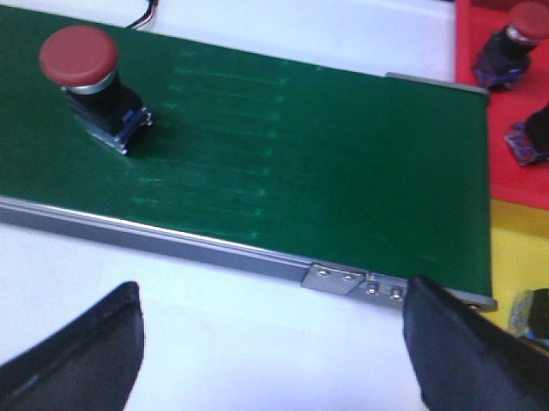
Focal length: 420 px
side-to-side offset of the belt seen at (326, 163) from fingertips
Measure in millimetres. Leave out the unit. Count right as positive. +32
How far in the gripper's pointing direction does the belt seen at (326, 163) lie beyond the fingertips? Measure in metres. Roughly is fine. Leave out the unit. 0.17
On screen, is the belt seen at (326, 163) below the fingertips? no
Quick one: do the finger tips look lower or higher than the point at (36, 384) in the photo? higher
